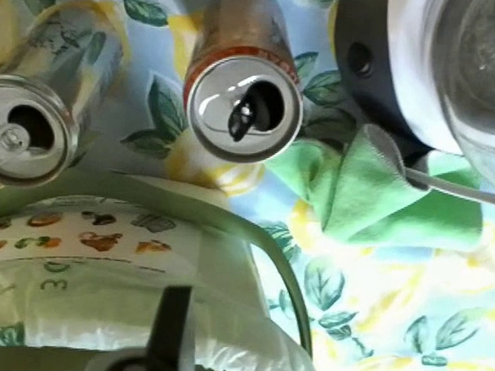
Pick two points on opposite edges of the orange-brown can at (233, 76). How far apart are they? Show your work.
Real span ≈ 5.2 cm
Endpoints: (184, 82), (295, 70)
Apparent span = √((295 − 184)² + (82 − 70)²) = 112 px
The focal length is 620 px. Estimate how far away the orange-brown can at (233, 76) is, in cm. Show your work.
Distance = focal length × real span / apparent span = 620 × 5.2 / 112 = 28.8 cm
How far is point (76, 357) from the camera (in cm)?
48.3
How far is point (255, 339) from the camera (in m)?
0.31
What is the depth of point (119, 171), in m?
0.47
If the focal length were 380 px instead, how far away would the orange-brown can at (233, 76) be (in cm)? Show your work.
Distance = focal length × real span / apparent span = 380 × 5.2 / 112 = 17.6 cm
